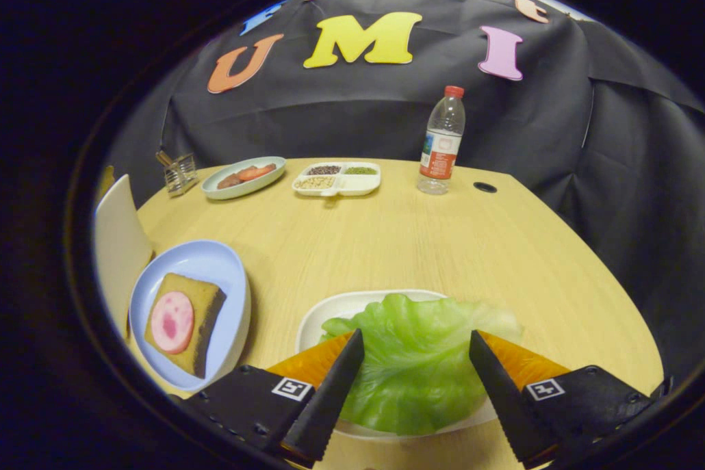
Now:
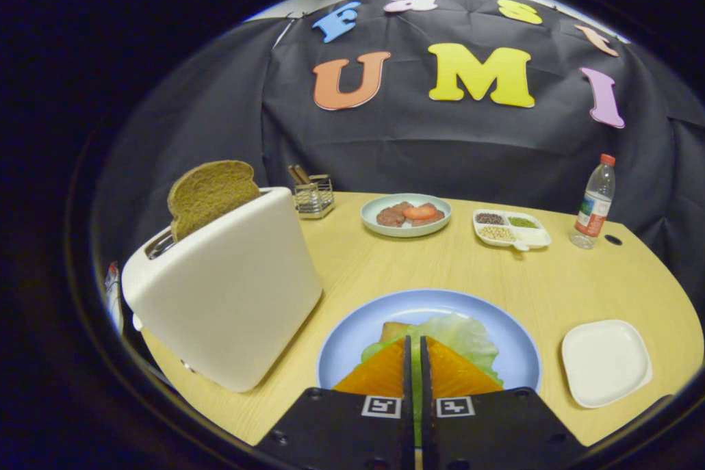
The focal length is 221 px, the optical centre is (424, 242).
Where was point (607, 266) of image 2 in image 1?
[458, 213]
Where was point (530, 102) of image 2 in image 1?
[407, 58]
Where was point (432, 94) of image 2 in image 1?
[306, 63]
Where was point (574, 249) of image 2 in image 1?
[416, 195]
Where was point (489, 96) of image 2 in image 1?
[363, 57]
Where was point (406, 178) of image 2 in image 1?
[272, 144]
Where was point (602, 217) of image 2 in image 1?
[448, 154]
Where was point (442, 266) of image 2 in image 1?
[245, 221]
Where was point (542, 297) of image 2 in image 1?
[325, 246]
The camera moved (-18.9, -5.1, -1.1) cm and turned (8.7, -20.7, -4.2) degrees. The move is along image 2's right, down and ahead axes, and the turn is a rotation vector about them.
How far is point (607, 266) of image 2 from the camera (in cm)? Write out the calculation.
Match in image 1: (458, 213)
Lens distortion: too large to triangulate
Estimated depth ≈ 32.6 cm
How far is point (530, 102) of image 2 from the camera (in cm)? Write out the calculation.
Match in image 1: (407, 58)
Lens distortion: too large to triangulate
Estimated depth ≈ 52.1 cm
